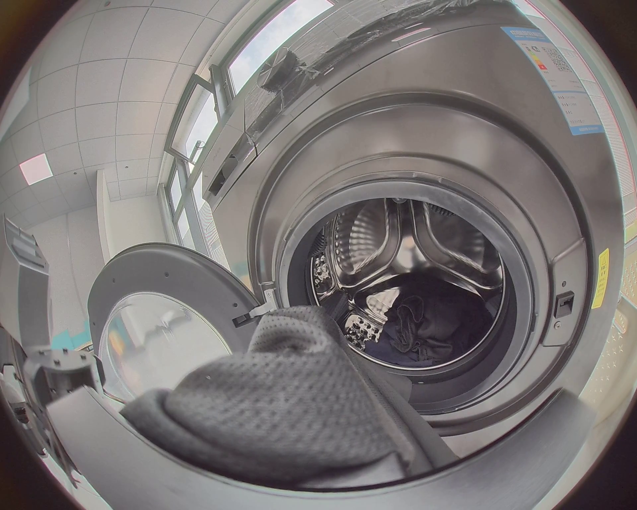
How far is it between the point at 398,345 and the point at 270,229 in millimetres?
330

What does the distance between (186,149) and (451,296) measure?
10.296 feet

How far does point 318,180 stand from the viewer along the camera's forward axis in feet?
0.590

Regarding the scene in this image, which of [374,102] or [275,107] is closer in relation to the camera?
[374,102]

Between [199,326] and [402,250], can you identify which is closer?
[199,326]

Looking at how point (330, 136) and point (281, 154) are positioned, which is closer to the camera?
point (330, 136)

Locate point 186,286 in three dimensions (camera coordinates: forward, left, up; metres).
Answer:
(0.236, 0.216, -0.052)

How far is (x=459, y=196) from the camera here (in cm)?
10.8

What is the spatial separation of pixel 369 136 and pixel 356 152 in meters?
0.020

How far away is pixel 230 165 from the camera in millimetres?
245

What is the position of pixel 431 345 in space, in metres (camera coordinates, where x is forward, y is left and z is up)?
(0.254, -0.201, -0.162)

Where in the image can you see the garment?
(285, 399)

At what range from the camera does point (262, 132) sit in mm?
188

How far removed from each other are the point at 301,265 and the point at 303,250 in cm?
2.9

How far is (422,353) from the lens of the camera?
0.258 m

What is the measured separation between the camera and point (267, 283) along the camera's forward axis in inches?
11.45

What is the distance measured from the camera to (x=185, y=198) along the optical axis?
2122 mm

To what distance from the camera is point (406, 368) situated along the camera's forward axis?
0.829ft
